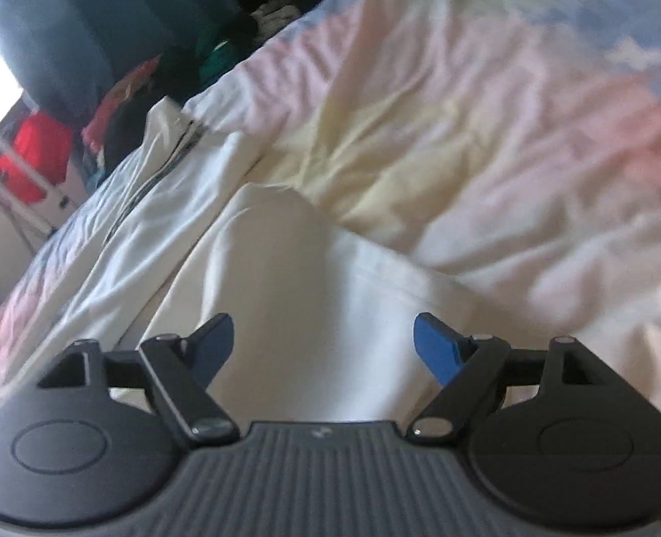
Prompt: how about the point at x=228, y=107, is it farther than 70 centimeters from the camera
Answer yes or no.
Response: no

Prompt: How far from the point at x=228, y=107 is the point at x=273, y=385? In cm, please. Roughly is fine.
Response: I'd say 42 centimeters.

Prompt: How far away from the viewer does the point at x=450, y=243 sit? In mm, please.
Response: The point at x=450, y=243 sits about 241 millimeters away.

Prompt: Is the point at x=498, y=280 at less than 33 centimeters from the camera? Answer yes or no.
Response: yes

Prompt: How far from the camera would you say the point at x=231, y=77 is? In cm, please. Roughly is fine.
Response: Approximately 55 centimeters.

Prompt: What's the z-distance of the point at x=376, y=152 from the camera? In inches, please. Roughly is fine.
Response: Roughly 13 inches from the viewpoint.

